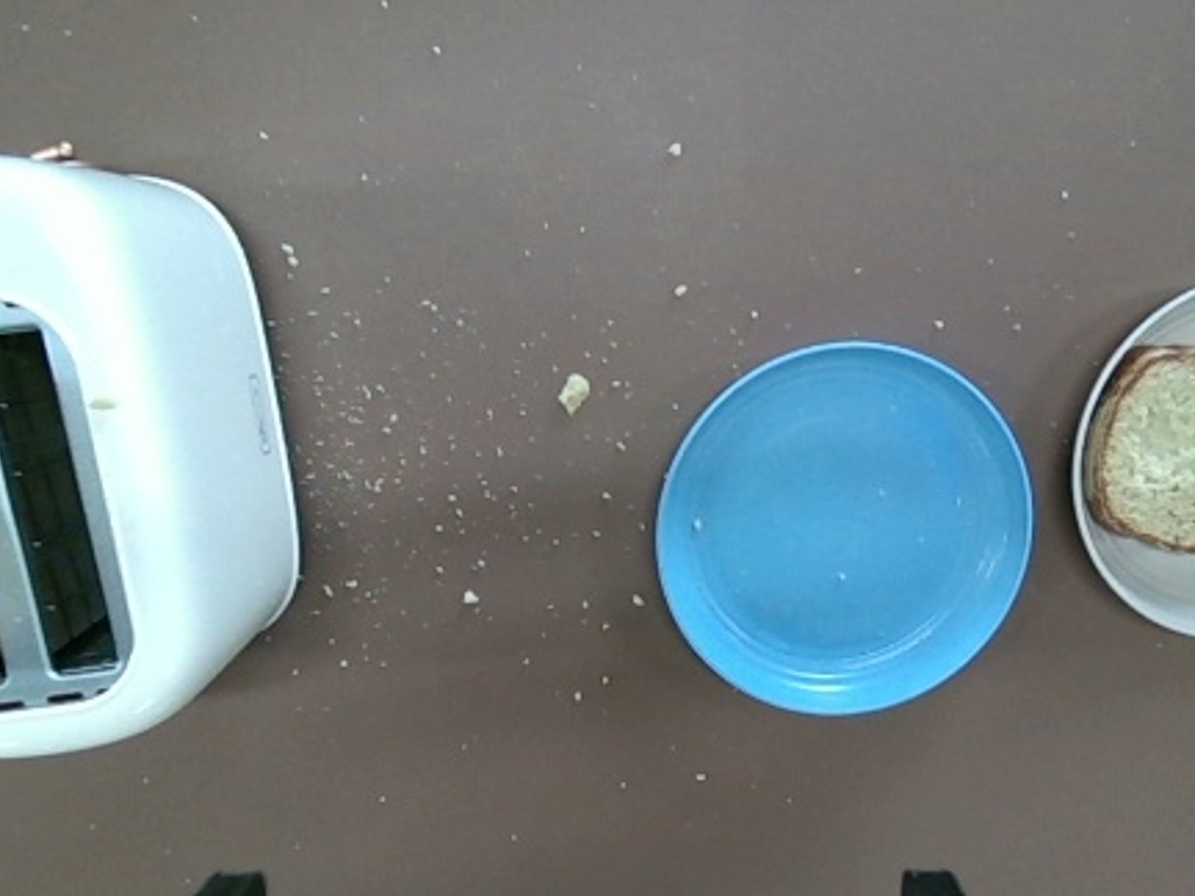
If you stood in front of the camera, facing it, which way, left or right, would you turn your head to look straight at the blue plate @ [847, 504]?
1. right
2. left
2.
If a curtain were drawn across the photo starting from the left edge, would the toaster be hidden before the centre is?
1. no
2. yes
2.
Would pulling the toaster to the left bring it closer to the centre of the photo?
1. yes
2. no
2.
